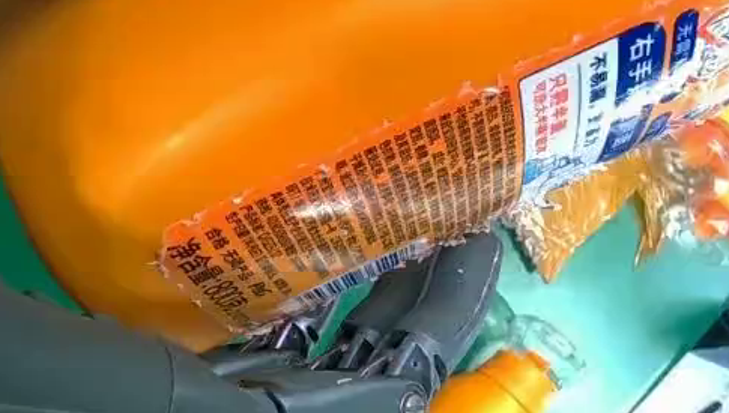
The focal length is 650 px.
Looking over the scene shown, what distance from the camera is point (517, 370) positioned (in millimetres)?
415

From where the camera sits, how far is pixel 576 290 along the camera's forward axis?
0.496 m

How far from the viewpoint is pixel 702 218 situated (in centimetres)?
48.0

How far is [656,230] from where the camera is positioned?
1.723ft

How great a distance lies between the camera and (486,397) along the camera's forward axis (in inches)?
15.72

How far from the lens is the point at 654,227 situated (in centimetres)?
52.1
